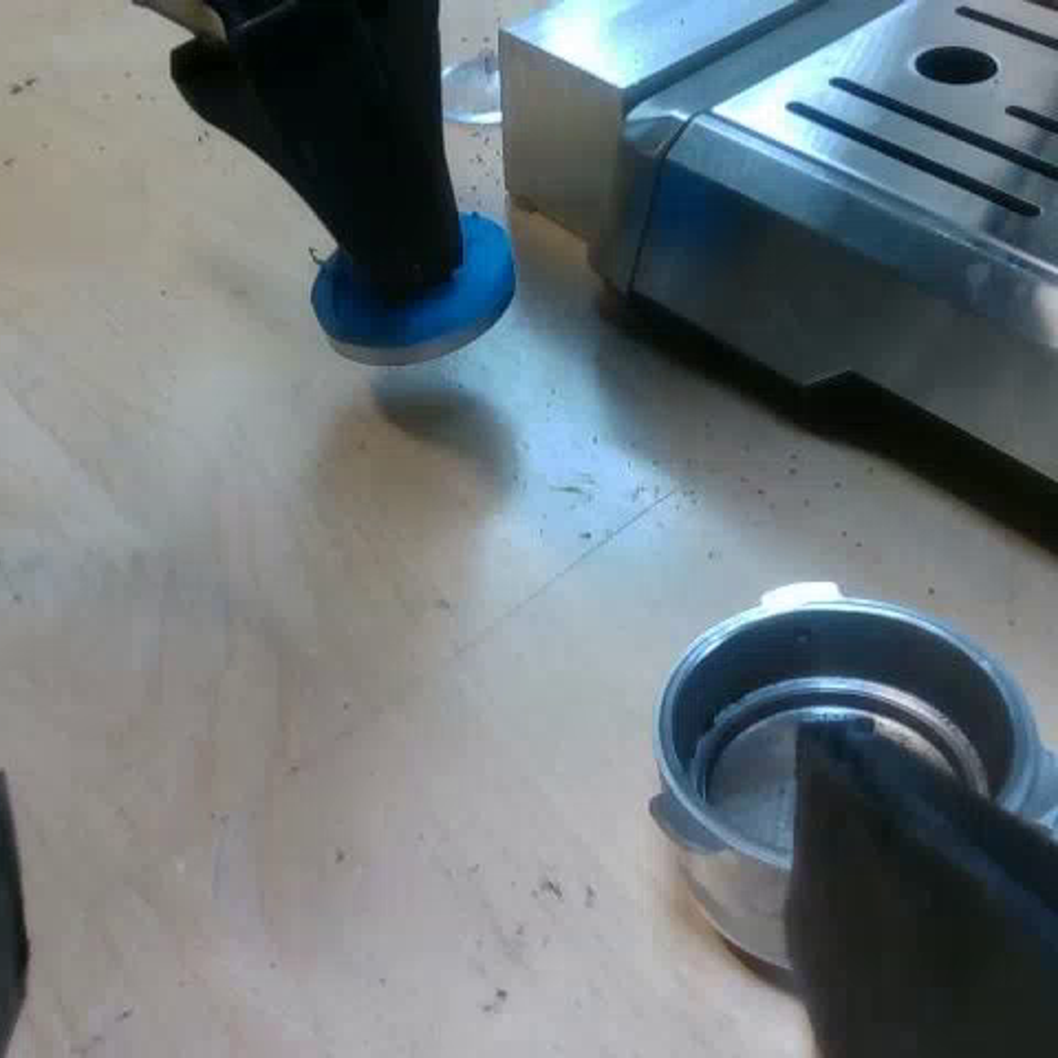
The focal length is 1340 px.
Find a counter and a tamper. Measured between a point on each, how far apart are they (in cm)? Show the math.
Counter: at (131, 552), depth ≈ 33.0 cm
Tamper: at (452, 296), depth ≈ 32.1 cm
Gap in the image plane ≈ 9.9 cm
Depth gap = 33.0 − 32.1 = 0.9 cm
Straight-line distance = √(gap in the image plane² + depth gap²) = √(9.9² + 0.9²) = 9.9 cm
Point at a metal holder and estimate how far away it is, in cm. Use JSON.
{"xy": [684, 739], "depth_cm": 24.0}
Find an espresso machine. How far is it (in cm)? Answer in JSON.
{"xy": [836, 199], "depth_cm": 30.2}
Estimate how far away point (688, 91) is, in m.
0.34
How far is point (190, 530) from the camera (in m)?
0.33
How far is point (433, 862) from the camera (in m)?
0.26
